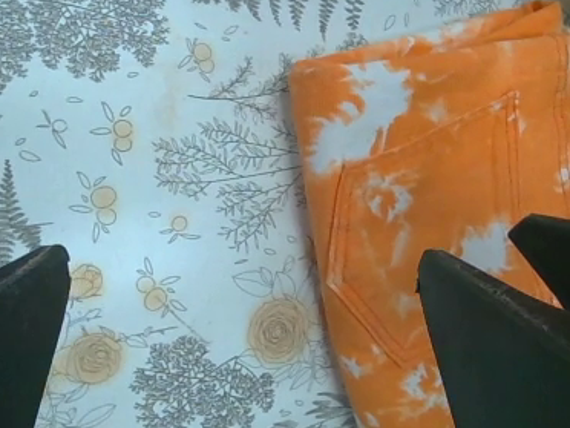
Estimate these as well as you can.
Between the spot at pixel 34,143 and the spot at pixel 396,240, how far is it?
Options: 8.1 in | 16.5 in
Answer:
8.1 in
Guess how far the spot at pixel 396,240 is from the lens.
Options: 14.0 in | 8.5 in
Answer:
14.0 in
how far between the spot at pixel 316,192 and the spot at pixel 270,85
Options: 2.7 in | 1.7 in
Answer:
2.7 in
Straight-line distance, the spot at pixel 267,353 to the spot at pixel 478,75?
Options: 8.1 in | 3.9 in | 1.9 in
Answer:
8.1 in
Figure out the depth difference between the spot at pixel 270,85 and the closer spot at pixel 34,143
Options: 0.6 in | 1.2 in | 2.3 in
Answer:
2.3 in
